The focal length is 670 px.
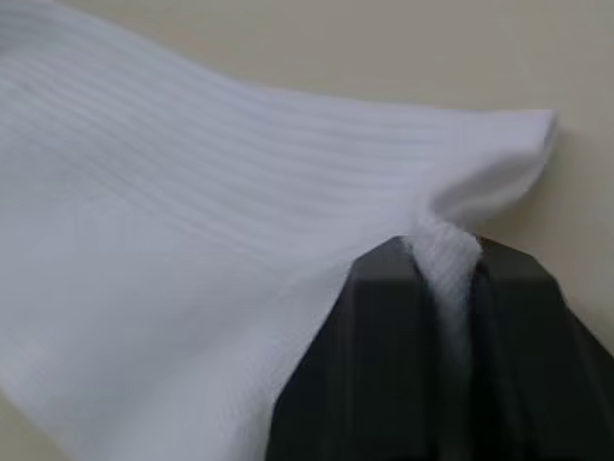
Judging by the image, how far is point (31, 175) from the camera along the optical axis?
0.159 meters

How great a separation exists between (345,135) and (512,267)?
5.5 cm

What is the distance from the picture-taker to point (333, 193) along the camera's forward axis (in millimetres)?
120

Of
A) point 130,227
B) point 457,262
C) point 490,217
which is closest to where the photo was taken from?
point 457,262

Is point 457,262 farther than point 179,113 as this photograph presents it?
No

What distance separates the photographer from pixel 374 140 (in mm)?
120

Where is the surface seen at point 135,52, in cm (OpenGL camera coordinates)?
(-4.2, 4.4, -16.5)

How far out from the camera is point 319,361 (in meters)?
0.069

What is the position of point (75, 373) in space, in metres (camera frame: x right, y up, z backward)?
(-0.041, -0.025, -0.125)

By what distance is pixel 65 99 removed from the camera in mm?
166

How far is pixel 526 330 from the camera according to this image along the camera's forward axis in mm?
67

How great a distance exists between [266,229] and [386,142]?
0.088 feet

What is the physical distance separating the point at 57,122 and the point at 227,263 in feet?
0.224

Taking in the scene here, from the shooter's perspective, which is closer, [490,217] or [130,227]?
[490,217]

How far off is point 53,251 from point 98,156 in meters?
0.023

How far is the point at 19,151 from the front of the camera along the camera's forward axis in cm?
16.4

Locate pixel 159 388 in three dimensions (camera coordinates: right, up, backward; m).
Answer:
(-0.024, -0.026, -0.116)

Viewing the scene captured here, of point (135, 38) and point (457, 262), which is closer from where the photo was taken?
point (457, 262)

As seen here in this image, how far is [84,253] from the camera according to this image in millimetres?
141

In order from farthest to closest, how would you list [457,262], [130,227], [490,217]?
[130,227] → [490,217] → [457,262]

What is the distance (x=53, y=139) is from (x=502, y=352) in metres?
0.128

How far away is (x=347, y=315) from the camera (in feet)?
0.230
